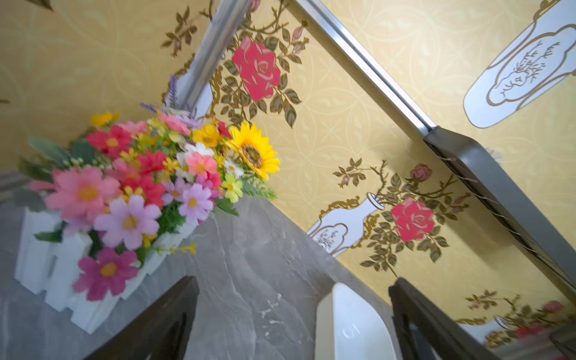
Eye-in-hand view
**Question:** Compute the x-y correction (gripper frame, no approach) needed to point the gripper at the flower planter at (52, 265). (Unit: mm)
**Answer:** Move 217 mm to the left and 65 mm down.

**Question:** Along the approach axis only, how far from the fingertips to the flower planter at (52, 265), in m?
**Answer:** Estimated 0.067 m.

